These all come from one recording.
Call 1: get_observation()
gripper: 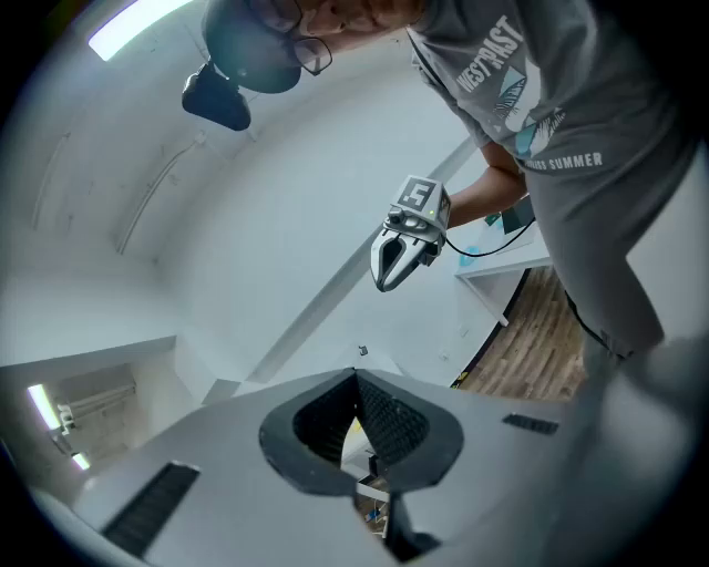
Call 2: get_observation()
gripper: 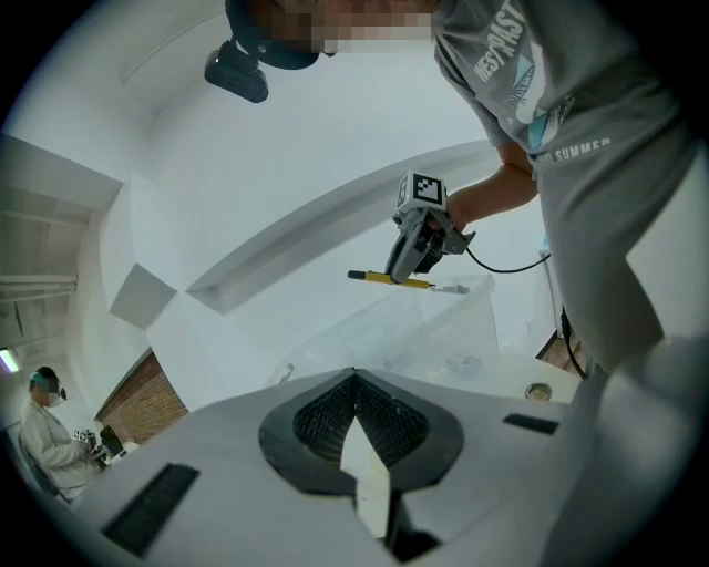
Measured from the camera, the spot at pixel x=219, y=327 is 60.6 cm away.
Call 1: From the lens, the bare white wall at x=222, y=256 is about 106.7 cm away.
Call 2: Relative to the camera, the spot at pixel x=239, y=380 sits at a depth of 55.8 cm.
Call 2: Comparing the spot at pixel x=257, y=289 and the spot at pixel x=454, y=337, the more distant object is the spot at pixel x=257, y=289.
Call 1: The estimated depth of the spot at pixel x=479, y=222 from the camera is 123.4 cm.
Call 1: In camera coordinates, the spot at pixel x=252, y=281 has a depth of 107.2 cm.
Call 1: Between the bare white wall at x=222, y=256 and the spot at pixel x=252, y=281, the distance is 34.4 cm.
